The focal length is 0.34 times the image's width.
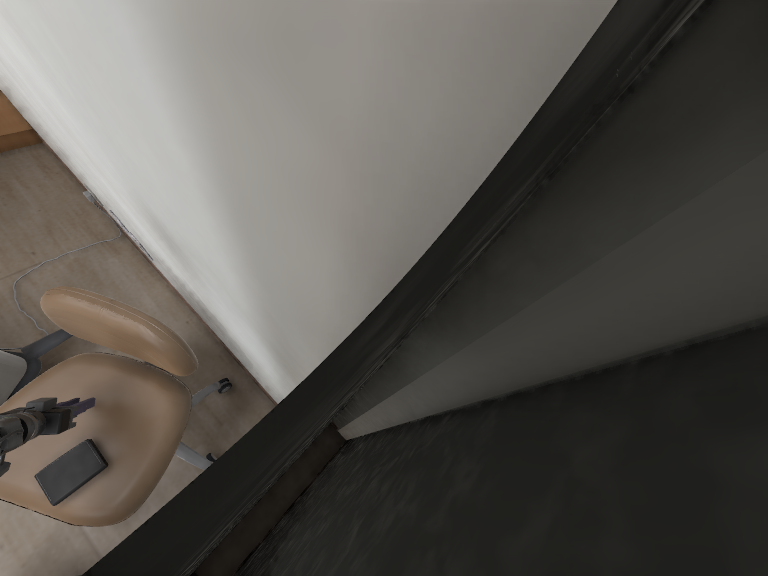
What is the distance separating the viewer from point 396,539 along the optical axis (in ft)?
0.832

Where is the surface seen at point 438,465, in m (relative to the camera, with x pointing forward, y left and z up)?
(0.299, -0.058, -0.187)

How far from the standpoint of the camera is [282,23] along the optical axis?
0.061 m

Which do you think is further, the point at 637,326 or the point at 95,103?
the point at 95,103

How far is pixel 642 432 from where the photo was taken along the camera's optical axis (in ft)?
0.448

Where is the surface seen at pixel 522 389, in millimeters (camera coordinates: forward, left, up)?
(269, -132, -97)

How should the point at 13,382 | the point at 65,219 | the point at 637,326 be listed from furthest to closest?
the point at 65,219, the point at 13,382, the point at 637,326

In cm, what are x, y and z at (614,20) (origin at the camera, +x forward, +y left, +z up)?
(1.4, -1.2, 1.4)

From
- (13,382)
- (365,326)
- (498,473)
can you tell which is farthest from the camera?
(13,382)

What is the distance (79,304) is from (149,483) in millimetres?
494

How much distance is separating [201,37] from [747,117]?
0.184 m

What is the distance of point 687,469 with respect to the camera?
0.109 metres

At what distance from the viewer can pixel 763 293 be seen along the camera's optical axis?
0.405 feet

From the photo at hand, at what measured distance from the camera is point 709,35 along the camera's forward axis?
96 mm

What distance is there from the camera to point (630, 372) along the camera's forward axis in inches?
6.80

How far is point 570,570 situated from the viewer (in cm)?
11.7

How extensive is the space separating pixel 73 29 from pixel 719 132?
0.312m

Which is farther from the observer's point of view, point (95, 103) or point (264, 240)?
point (95, 103)

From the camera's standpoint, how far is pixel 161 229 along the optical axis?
0.411 m

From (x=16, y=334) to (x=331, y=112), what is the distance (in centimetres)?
206.8

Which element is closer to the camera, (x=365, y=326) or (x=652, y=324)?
(x=365, y=326)

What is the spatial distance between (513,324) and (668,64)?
168 mm

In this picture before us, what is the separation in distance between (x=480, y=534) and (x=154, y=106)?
29.9cm
